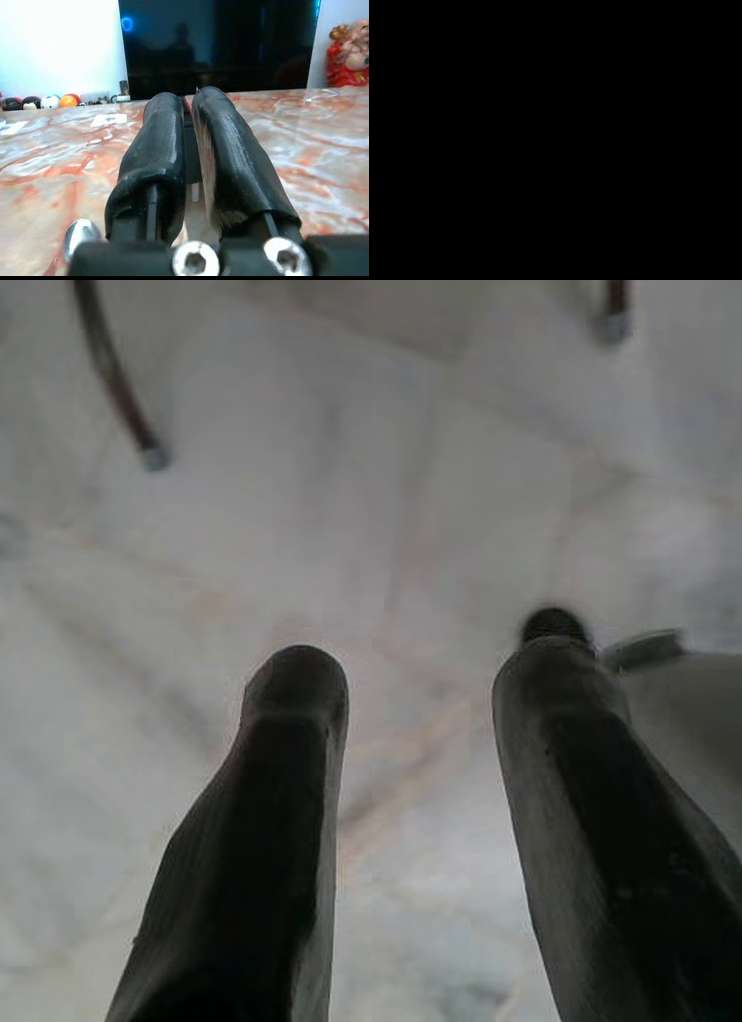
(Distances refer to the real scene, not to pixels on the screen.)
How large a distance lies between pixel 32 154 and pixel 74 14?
757 millimetres

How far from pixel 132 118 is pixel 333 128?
51.1cm

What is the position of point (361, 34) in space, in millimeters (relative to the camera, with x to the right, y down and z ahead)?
(789, -444, 1017)

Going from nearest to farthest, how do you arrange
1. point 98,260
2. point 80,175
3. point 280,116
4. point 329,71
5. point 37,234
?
point 98,260
point 37,234
point 80,175
point 280,116
point 329,71

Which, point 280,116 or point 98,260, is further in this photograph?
point 280,116

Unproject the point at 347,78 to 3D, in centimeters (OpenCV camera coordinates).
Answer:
(79.2, -26.8, 109.9)

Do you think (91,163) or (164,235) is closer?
(164,235)

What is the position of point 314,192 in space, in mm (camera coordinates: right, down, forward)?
(178, 78, 309)

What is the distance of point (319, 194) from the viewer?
1.001ft

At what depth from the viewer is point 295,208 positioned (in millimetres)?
282

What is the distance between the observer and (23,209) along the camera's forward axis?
1.019ft

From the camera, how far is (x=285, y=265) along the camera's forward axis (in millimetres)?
62

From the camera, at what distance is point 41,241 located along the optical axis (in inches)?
10.00

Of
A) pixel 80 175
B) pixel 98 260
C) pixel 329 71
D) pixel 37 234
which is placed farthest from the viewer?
pixel 329 71

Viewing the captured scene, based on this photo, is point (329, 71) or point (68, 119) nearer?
point (68, 119)

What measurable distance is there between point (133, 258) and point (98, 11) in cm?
113.2

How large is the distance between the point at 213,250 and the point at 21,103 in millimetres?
1262

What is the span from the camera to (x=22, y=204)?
32.0 cm

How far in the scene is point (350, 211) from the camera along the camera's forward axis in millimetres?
273

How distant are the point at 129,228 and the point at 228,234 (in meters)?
0.03

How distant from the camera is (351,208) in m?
0.28

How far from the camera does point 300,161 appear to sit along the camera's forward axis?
1.269ft

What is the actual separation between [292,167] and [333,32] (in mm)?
1011
